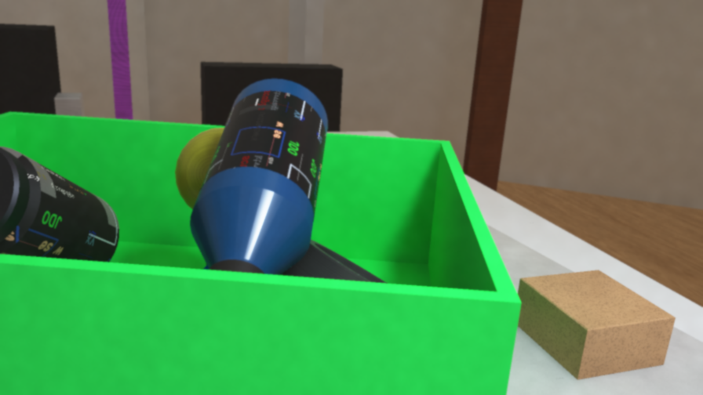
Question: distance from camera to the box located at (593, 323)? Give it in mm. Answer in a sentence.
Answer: I'd estimate 395 mm.

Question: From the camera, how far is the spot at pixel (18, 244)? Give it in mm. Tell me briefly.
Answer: Roughly 377 mm.

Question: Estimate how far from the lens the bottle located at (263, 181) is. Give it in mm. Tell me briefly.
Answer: 297 mm.

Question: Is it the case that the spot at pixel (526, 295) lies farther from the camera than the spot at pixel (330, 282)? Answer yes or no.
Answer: Yes.

